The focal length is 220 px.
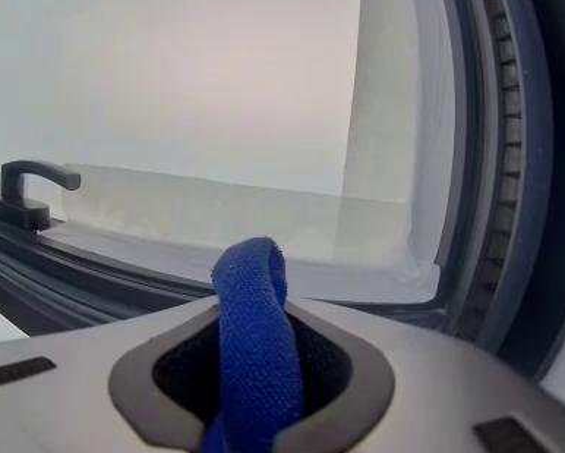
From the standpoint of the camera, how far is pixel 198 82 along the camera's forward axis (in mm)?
132

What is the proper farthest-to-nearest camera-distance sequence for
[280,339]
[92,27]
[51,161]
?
[51,161]
[92,27]
[280,339]

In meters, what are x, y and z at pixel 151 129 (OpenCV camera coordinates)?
(-0.101, -0.073, 0.141)

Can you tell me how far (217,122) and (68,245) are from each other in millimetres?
159

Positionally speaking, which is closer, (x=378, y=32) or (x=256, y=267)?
(x=256, y=267)

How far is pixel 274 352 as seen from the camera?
6.8cm

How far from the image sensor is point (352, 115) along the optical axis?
13.7 centimetres

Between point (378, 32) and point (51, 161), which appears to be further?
point (51, 161)

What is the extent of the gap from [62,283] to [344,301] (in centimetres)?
19.1

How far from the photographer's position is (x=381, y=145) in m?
0.141

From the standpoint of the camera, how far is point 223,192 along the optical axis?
15.6cm

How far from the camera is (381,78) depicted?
0.125m

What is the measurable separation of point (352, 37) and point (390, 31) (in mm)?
28

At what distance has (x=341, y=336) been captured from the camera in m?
0.072

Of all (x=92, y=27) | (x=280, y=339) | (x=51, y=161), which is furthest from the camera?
(x=51, y=161)

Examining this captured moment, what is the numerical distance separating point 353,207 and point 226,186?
9.3cm

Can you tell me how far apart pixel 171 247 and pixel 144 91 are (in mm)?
128

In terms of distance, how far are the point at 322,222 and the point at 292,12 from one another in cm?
15.8

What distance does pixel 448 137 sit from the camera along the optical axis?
0.115 metres

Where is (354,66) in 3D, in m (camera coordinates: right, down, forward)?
(0.054, -0.108, 0.127)

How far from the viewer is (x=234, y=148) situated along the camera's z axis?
5.77 inches

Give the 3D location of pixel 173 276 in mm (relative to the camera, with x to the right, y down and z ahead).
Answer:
(-70, 34, 134)

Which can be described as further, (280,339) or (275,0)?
(275,0)
